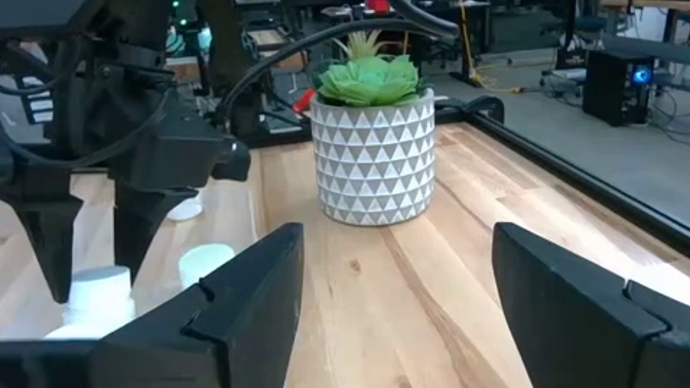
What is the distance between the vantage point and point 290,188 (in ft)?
1.949

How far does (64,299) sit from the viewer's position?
0.936 ft

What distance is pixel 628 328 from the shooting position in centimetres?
6.1

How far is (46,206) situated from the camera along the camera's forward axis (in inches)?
10.08

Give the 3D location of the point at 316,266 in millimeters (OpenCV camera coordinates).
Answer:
(-25, 65, 432)

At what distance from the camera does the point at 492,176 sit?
0.583m

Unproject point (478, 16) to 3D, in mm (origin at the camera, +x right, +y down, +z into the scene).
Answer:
(1229, -1634, 4186)

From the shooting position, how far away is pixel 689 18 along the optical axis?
309.1 cm

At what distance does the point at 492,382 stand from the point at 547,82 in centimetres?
422.2

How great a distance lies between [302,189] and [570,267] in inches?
20.31

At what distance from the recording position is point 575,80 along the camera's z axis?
373.2 cm

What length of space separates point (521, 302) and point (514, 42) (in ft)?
15.739

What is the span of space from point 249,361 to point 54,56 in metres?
0.261

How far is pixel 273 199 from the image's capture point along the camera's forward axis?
1.859ft

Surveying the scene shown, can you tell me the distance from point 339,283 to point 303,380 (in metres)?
0.105

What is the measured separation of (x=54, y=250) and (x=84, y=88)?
9.3cm

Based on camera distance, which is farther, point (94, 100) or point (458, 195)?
point (458, 195)

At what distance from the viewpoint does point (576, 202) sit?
506 millimetres

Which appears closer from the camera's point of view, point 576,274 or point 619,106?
point 576,274

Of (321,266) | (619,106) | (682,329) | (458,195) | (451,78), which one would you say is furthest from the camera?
(451,78)

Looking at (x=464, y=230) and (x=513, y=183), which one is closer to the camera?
(x=464, y=230)

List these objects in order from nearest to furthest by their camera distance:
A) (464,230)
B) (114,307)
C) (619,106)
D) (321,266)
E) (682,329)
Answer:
1. (682,329)
2. (114,307)
3. (321,266)
4. (464,230)
5. (619,106)

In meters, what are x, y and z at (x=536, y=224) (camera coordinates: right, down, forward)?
(0.194, 0.030, 0.470)
